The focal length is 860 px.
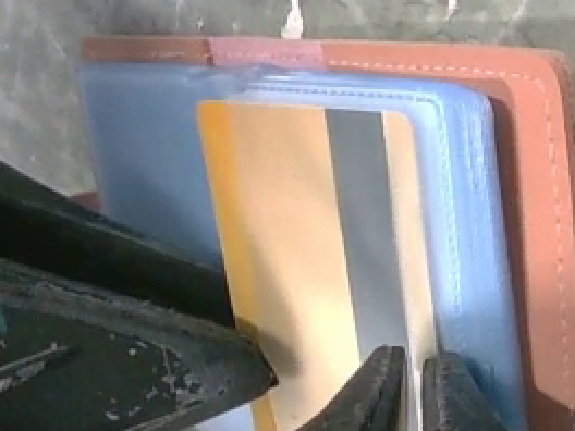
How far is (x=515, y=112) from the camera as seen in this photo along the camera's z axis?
0.12 metres

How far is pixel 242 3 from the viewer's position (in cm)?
18.4

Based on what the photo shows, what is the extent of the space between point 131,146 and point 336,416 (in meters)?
0.12

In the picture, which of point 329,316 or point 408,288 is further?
point 329,316

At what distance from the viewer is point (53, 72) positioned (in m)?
0.27

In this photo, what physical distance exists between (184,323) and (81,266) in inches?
1.34

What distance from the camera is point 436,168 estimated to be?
0.433 feet

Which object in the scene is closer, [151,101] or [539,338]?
[539,338]

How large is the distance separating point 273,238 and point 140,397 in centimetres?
4.1

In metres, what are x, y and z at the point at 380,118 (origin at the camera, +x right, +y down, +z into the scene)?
(0.015, -0.016, 0.140)

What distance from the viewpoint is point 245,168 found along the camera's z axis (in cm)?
17.4

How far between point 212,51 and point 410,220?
2.78 inches

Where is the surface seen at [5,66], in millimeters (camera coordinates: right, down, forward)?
(-88, -47, 298)

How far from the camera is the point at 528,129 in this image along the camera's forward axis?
12.0cm

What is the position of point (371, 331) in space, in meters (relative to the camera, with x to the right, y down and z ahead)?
(0.016, 0.022, 0.157)

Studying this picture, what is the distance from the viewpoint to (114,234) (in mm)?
195

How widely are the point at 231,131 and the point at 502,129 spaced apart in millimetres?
65

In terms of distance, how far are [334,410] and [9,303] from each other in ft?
0.25

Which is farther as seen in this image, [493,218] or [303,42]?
[303,42]

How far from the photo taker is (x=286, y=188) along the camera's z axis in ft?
0.54

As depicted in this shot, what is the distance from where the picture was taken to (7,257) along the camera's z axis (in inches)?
7.67

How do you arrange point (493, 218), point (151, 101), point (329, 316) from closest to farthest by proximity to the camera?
1. point (493, 218)
2. point (329, 316)
3. point (151, 101)

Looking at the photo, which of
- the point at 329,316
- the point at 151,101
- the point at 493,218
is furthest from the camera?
the point at 151,101
